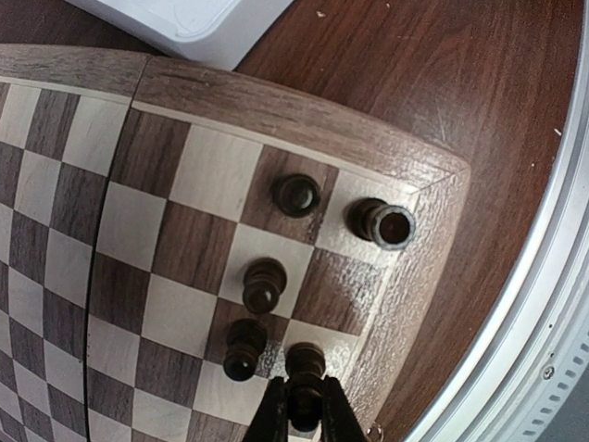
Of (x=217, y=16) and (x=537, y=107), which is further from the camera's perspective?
(x=537, y=107)

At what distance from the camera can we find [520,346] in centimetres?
14.6

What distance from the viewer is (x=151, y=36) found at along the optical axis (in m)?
0.106

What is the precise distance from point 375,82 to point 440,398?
17.8 cm

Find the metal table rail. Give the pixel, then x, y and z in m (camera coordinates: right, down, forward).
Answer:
(544, 304), at (0.153, 0.050, 0.144)

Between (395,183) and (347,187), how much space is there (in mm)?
19

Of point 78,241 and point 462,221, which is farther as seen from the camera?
point 462,221

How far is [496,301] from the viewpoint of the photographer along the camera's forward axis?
0.144 meters

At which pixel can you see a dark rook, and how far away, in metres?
[382,222], 0.088 metres

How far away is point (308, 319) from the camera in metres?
0.119

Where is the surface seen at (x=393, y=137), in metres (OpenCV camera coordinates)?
(0.038, -0.032, 0.112)

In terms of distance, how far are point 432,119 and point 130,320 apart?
16.7 centimetres

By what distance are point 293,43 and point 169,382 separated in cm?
16.7

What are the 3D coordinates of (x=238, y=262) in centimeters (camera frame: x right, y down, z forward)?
(-2.1, 1.6, 11.6)

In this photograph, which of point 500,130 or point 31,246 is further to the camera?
point 500,130

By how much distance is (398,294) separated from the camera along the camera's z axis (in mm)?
118

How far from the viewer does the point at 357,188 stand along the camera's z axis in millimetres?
114

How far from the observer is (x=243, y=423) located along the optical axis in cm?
12.4

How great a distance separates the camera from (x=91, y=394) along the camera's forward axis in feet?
0.399
